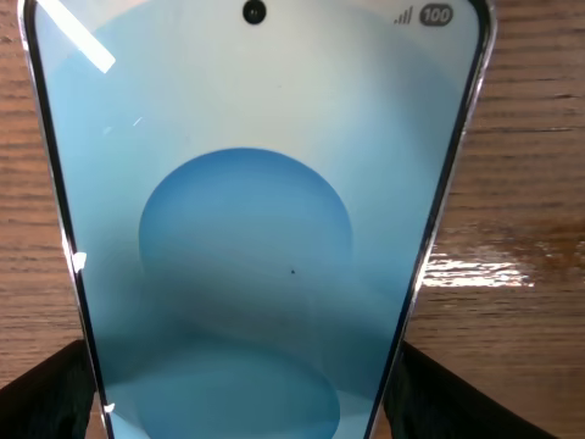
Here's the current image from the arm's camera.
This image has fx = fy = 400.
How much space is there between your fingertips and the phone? 60 mm
